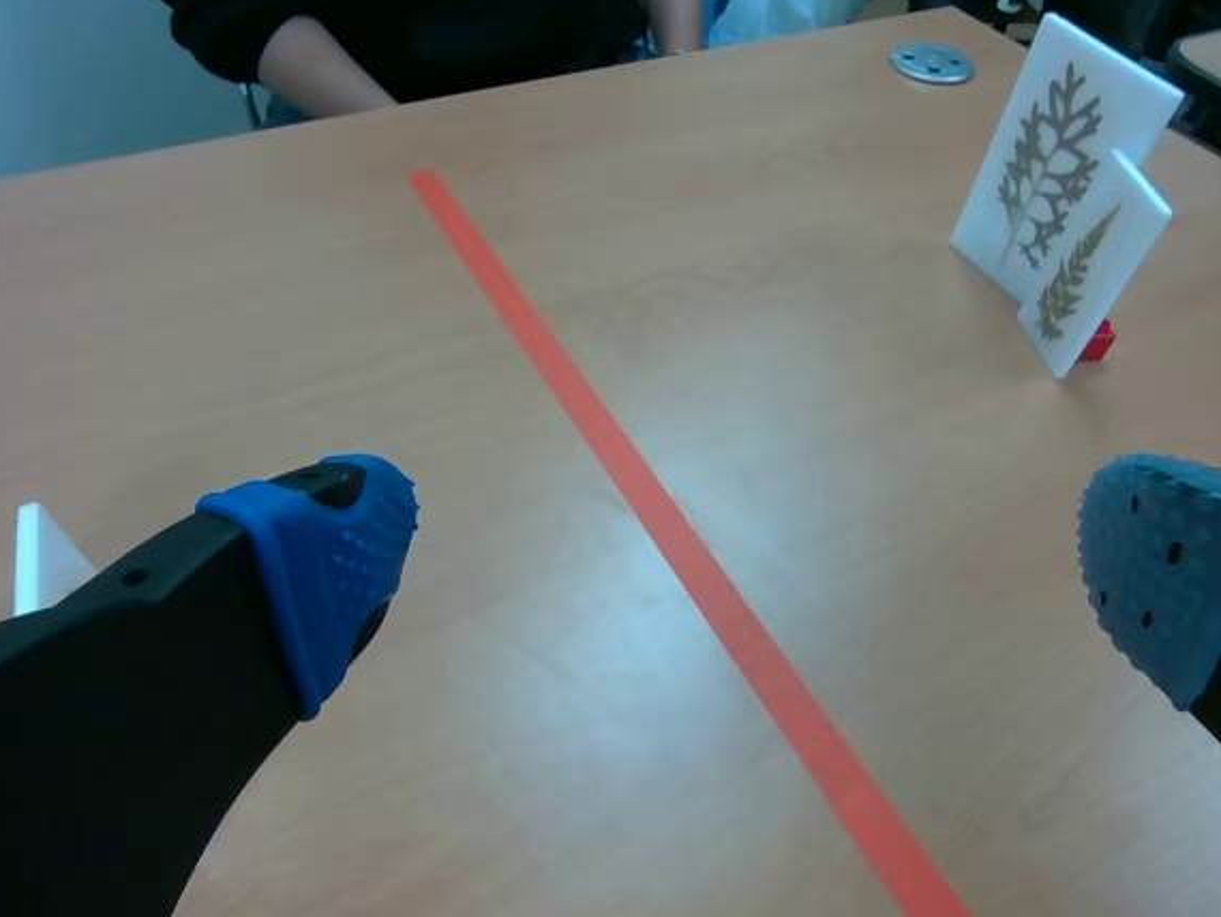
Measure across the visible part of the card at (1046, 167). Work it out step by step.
Physical size ≈ 14.3 cm
Edges: (983, 271), (1116, 53)
Size in pixels = √((1116 - 983)² + (271 - 53)²) = 255 px
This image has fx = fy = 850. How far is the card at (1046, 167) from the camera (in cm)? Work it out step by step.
Distance = focal length × physical size / size in pixels = 850 × 14.3 / 255 = 47.7 cm
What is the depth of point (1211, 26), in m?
1.713
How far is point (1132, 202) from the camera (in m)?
0.412
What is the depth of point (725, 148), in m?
0.603
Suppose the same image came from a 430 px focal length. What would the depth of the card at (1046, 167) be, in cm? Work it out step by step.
Distance = focal length × physical size / size in pixels = 430 × 14.3 / 255 = 24.1 cm
